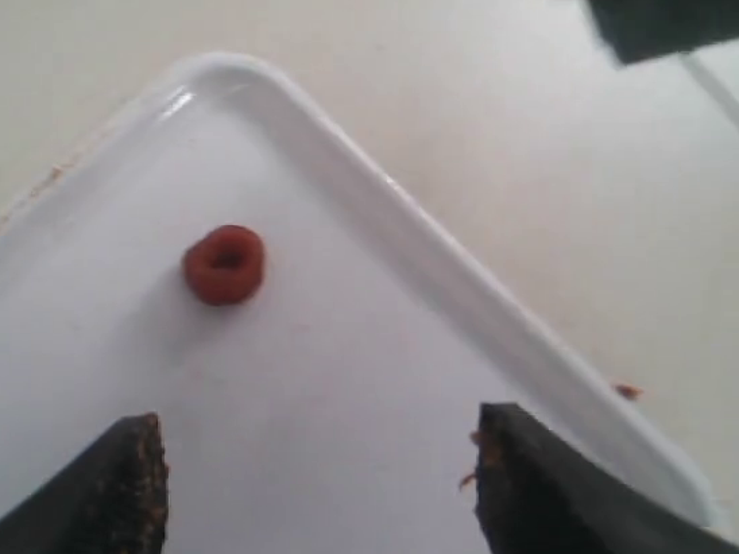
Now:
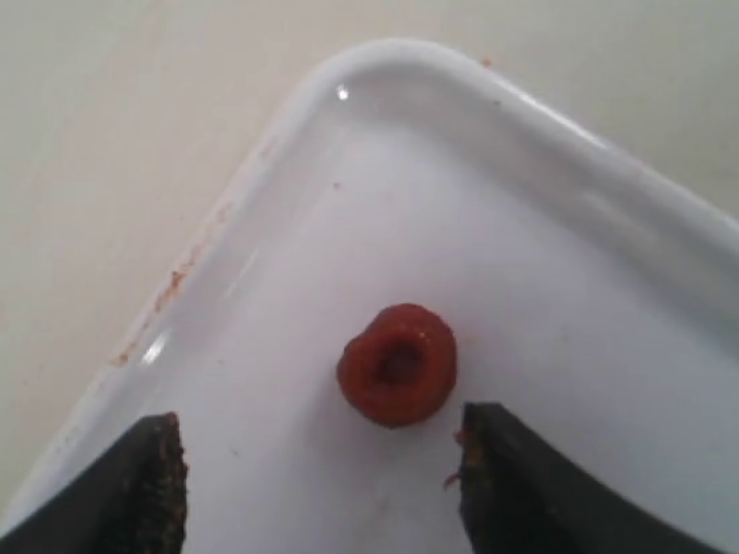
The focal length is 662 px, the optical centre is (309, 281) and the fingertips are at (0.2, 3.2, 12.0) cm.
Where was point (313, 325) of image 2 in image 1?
[159, 234]
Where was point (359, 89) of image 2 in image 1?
[218, 81]
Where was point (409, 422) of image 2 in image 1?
[230, 301]
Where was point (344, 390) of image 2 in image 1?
[186, 271]
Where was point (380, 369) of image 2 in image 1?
[215, 258]
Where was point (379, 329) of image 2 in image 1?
[219, 234]
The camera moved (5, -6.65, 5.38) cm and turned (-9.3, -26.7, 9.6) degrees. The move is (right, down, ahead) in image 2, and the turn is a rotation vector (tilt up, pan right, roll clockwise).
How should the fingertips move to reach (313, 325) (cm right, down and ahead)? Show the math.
Match in image 1: (159, 234)
Lens distortion: small
With the camera's turn undone = (159, 234) rotated by (9.3, 26.7, -9.6) degrees = (457, 122)
Disparity in y = 122 - 325 = -203 px
Pixels from centre = 122 - 281 = -159 px
Depth = (focal length * move down - pixels from centre * move ahead) / disparity = (662 * (-6.65) - (-159) * 5.38) / (-203) = (-4402.3 - (-855.42)) / (-203) = -3546.88 / (-203) = 17.5 cm
Right of the camera = (x - centre x) * depth / focal length = (313 - 309) * 17.5 / 662 = 0.1 cm
Down from the camera = (y - centre y) * depth / focal length = (325 - 281) * 17.5 / 662 = 1.2 cm
From the fingertips = (right, down, depth) - fingertips = (0.1, 1.2, 17.5) - (0.2, 3.2, 12.0) = (-0.1, -2.0, 5.5) cm
Between the fingers? no
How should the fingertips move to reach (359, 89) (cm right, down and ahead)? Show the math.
Match in image 1: (218, 81)
Lens distortion: small
With the camera's turn undone = (218, 81) rotated by (9.3, 26.7, -9.6) degrees = (492, -62)
Disparity in y = -62 - 89 = -151 px
Pixels from centre = -62 - 281 = -343 px
Depth = (focal length * move down - pixels from centre * move ahead) / disparity = (662 * (-6.65) - (-343) * 5.38) / (-151) = (-4402.3 - (-1845.34)) / (-151) = -2556.96 / (-151) = 16.9 cm
Right of the camera = (x - centre x) * depth / focal length = (359 - 309) * 16.9 / 662 = 1.3 cm
Down from the camera = (y - centre y) * depth / focal length = (89 - 281) * 16.9 / 662 = -4.9 cm
From the fingertips = (right, down, depth) - fingertips = (1.3, -4.9, 16.9) - (0.2, 3.2, 12.0) = (1.1, -8.1, 4.9) cm
Between the fingers? no
